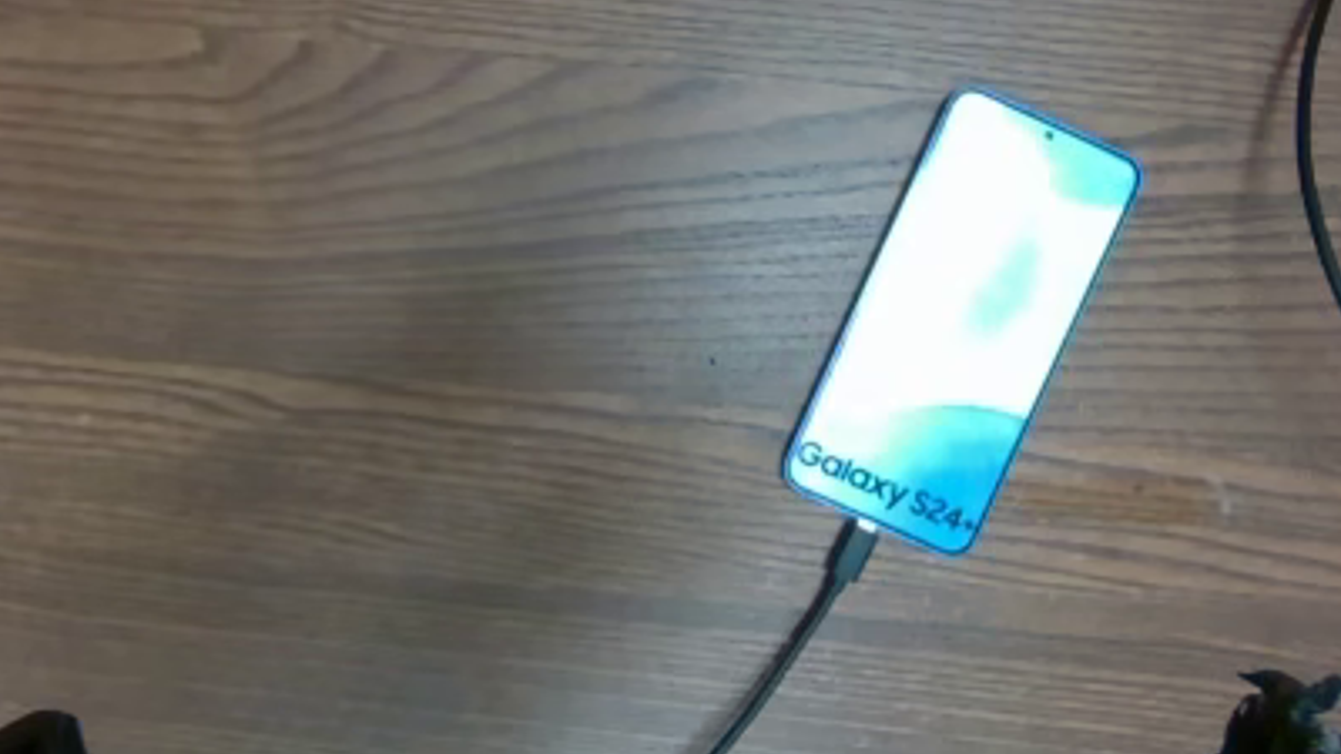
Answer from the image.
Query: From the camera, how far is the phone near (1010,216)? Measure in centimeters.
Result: 39.0
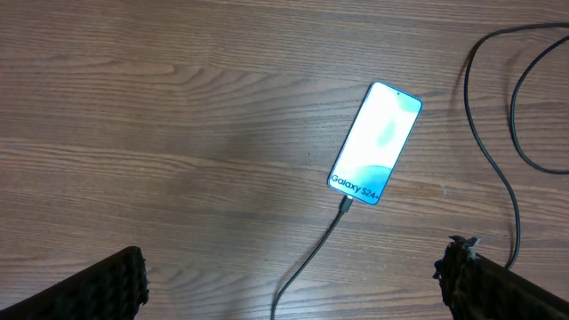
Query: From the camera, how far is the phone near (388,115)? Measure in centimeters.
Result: 38.9
